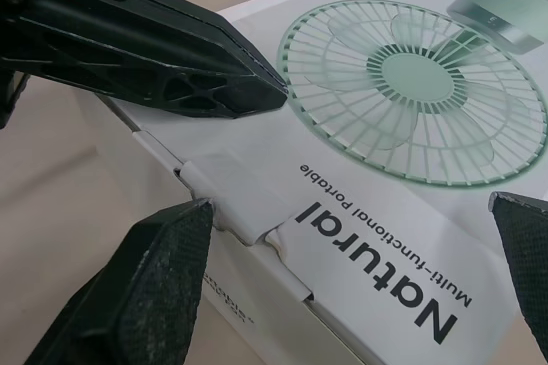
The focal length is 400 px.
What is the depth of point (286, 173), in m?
0.122
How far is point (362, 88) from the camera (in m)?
0.152
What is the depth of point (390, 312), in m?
0.100
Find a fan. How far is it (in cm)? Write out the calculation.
Pixel: (410, 91)
Edge pixels: (280, 44), (546, 141)
Size in the image = sqrt((546 - 280)**2 + (141 - 44)**2) = 283 px
Real size ~ 11.0 cm
Distance from the camera = focal length * real size / size in the image = 400 * 11.0 / 283 = 15.5 cm
